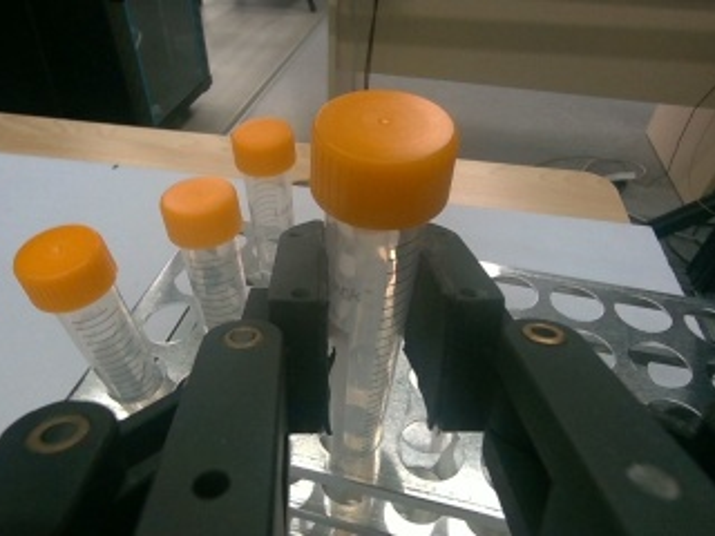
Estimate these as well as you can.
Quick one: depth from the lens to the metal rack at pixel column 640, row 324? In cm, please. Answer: 18.9 cm or so.
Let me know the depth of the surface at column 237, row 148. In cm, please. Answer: I'd say 15.8 cm.
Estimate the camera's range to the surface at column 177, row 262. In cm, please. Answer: 19.1 cm or so.
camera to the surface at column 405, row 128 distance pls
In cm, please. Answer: 6.4 cm or so.
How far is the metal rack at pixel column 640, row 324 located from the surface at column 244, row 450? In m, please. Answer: roughly 0.181 m
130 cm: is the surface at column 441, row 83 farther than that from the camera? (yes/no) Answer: yes
